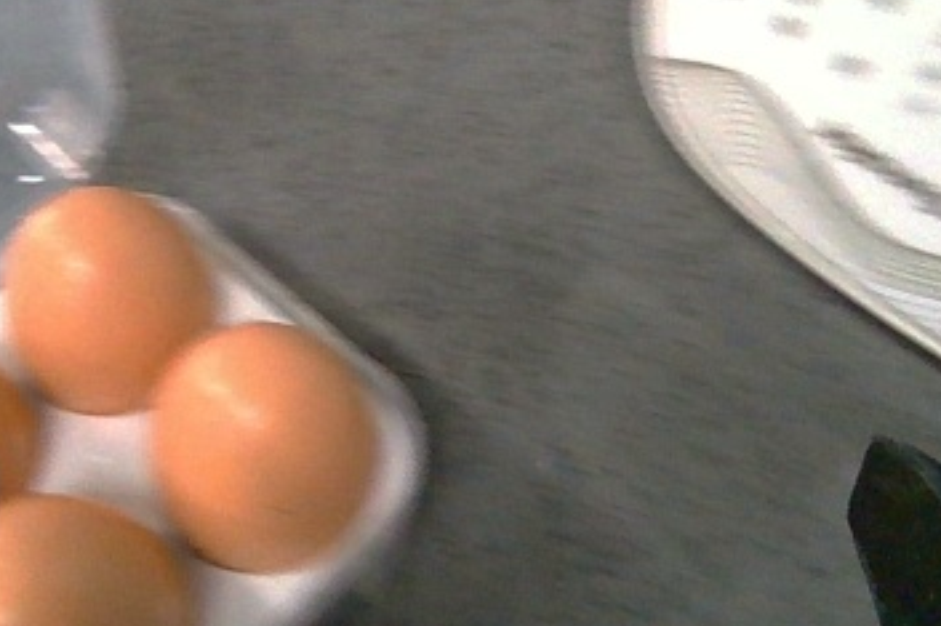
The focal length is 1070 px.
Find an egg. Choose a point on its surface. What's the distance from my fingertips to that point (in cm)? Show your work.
Where the fingertips would meet: pixel (402, 469), depth ~ 10.0 cm
Egg: pixel (259, 411), depth ~ 18.1 cm
Forward = object depth - fingertip depth = 18.1 - 10.0 = 8.1 cm
Right of the fingertips ~ -1.8 cm
Down from the fingertips ~ 0.8 cm
Straight-line distance = sqrt(forward**2 + right**2 + down**2) = sqrt(8.1**2 + (-1.8)**2 + 0.8**2) = 8.3 cm
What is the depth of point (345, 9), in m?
0.337
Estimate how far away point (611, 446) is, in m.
0.236
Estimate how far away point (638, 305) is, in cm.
26.0
